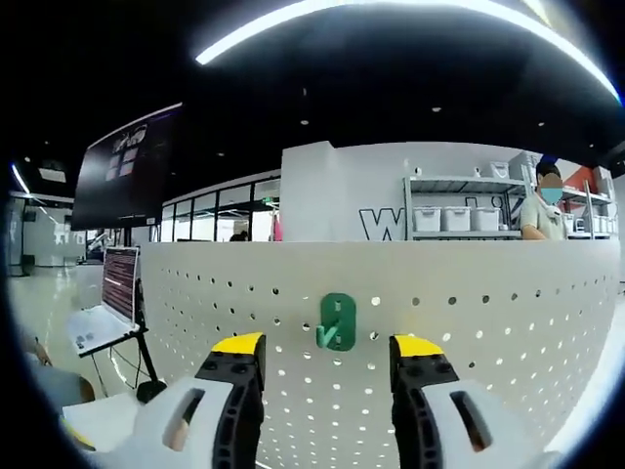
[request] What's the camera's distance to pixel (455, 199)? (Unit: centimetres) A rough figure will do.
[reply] 219 cm
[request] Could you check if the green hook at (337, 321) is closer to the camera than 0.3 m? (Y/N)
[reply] Y
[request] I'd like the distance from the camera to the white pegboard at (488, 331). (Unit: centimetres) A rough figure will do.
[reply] 10 cm
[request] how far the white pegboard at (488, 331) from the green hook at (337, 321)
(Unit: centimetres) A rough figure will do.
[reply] 11 cm
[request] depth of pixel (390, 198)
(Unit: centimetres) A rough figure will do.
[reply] 249 cm
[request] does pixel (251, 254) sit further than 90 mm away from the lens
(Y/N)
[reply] Y
